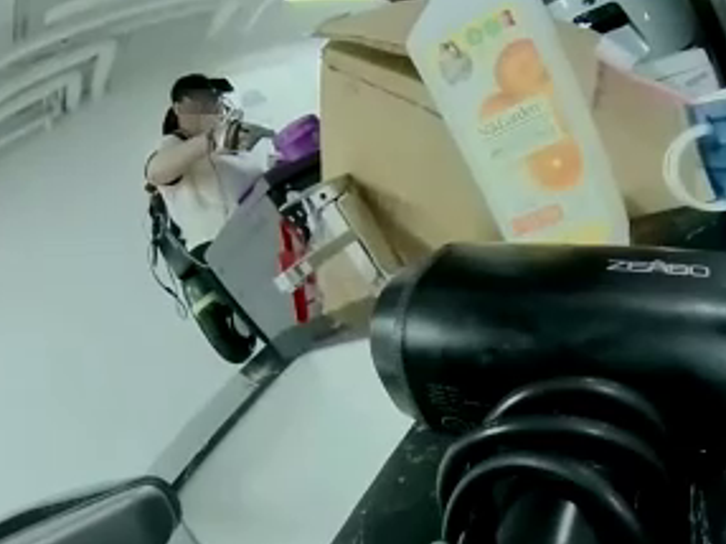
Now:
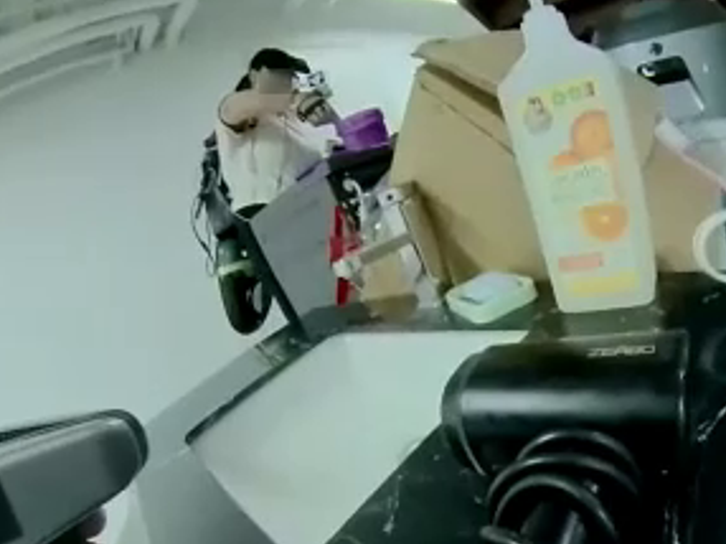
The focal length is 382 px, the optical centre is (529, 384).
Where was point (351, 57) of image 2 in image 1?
[281, 72]
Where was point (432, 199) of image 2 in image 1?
[371, 189]
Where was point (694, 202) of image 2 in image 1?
[656, 128]
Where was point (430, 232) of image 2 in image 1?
[373, 224]
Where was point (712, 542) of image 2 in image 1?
out of view
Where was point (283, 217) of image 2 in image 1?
[234, 244]
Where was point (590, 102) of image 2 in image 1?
[511, 33]
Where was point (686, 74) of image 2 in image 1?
[625, 19]
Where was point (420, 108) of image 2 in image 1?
[334, 91]
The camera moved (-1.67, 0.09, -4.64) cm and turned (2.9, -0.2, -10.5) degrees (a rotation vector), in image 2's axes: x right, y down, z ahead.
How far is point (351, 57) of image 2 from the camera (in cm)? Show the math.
In image 1: (281, 72)
Lens distortion: too large to triangulate
Estimated depth ≈ 225.2 cm
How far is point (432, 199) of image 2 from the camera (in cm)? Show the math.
In image 1: (371, 189)
Lens distortion: too large to triangulate
Estimated depth ≈ 47.5 cm
